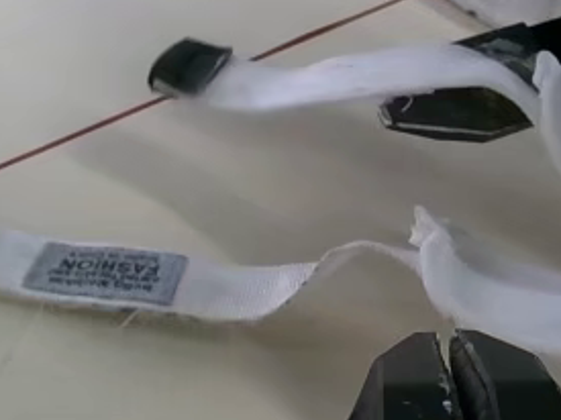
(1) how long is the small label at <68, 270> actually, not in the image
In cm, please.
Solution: 3.5cm
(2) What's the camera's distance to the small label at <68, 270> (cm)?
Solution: 19.7cm
